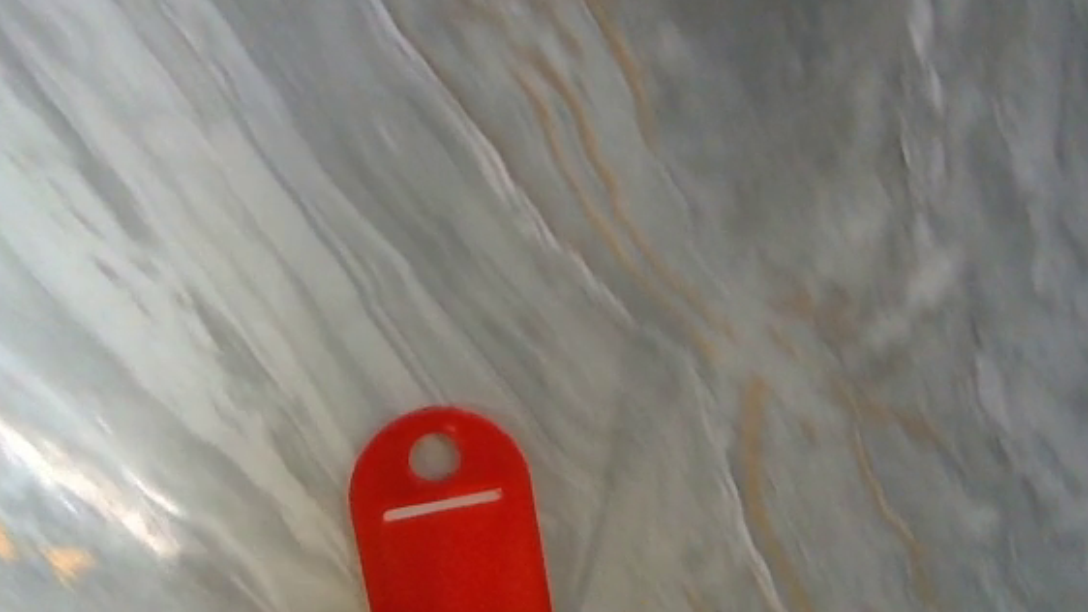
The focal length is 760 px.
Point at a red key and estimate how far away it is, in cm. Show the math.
Location: (453, 605)
Opposite edges: (371, 606), (546, 575)
Size in pixels = √((546 - 371)² + (606 - 575)²) = 178 px
True size ≈ 2.2 cm
Depth = focal length · true size / size in pixels = 760 · 2.2 / 178 = 9.4 cm
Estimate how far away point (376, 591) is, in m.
0.093
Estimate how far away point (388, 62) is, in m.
0.083
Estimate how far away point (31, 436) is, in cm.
8.5
